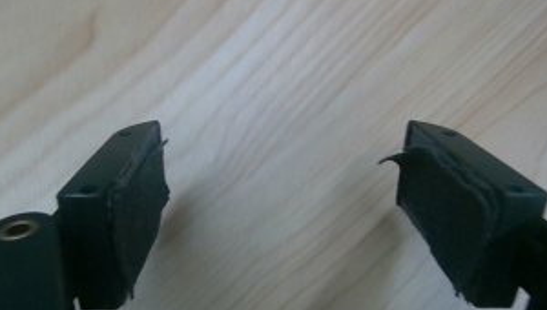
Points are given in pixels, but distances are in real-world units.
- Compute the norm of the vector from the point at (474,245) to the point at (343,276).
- About 4.3 centimetres
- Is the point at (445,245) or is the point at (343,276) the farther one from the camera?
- The point at (343,276)
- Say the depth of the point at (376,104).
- About 12.8 centimetres
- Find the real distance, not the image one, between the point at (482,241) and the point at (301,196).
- About 5.5 centimetres
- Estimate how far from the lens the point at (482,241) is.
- About 6.6 centimetres
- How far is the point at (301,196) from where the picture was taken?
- About 11.3 centimetres
